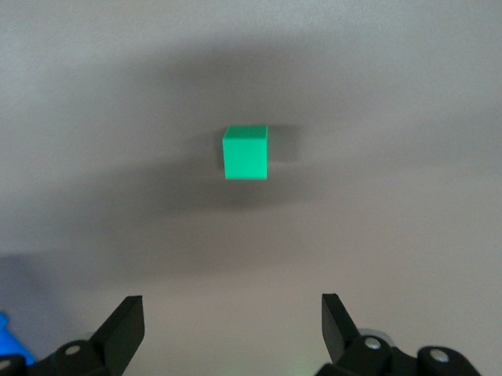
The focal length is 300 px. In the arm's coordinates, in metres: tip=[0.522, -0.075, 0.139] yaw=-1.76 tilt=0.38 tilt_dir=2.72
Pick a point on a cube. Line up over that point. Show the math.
Cube: pixel (246, 153)
Spot straight below the gripper: (254, 180)
Gap right in the picture ~ -0.003 m
Gap up in the picture ~ 0.039 m
Picture right, in the arm's axes = (cos(yaw), sin(yaw)) = (cos(-1.76), sin(-1.76)) = (-0.188, -0.982)
Picture up, in the arm's axes = (-sin(yaw), cos(yaw)) = (0.982, -0.188)
Move = gap right * picture right + gap up * picture up = -0.003 * (-0.188, -0.982) + 0.039 * (0.982, -0.188) = (0.039, -0.004) m
Goal = tip + move = (0.522, -0.075) + (0.039, -0.004) = (0.561, -0.079) m
Distance to move = sqrt(0.039**2 + (-0.004)**2) = 0.039 m
Already lined up (within 0.02 m)? 0.039 >= 0.02, so no
